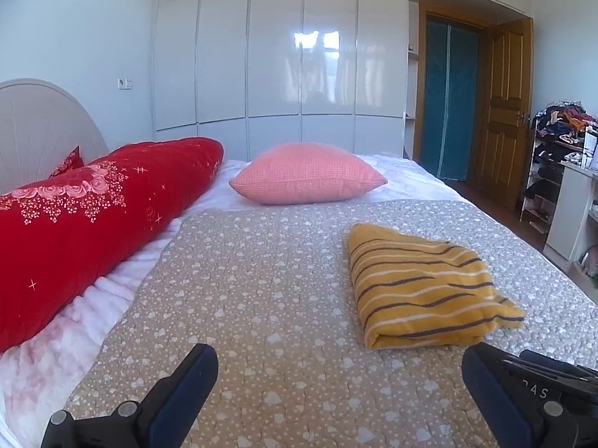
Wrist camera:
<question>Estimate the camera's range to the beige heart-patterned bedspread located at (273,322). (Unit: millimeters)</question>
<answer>Maybe 384 mm.</answer>
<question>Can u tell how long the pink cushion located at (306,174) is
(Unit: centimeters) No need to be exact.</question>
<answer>Looks like 38 cm.</answer>
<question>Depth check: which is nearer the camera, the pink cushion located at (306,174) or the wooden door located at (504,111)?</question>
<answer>The pink cushion is nearer.</answer>
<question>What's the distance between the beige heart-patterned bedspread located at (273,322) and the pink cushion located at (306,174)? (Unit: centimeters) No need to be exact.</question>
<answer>roughly 47 cm</answer>
